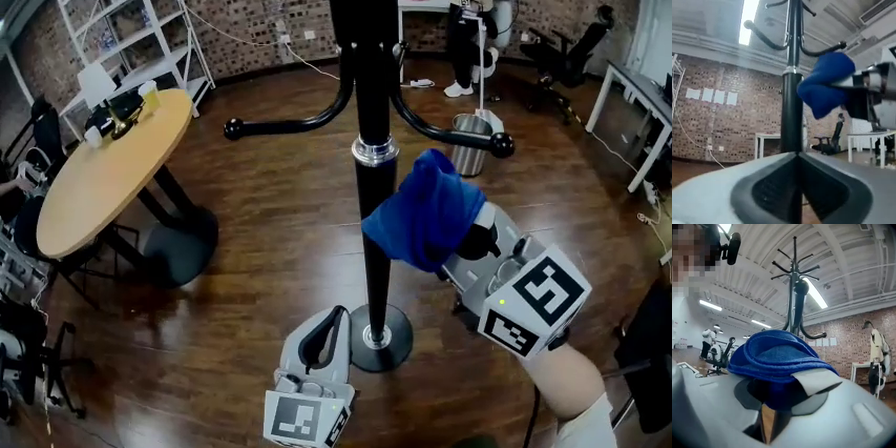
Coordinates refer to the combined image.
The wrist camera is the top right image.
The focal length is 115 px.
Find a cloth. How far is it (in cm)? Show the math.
Pixel: (825, 85)
Edge pixels: (811, 109), (849, 57)
Apparent size = sqrt((849 - 811)**2 + (109 - 57)**2) = 64 px
Physical size ~ 11.0 cm
Distance from the camera = focal length * physical size / apparent size = 115 * 11.0 / 64 = 19.8 cm
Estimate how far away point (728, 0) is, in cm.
123.6
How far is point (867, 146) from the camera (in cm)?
317.5
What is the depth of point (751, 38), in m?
2.361
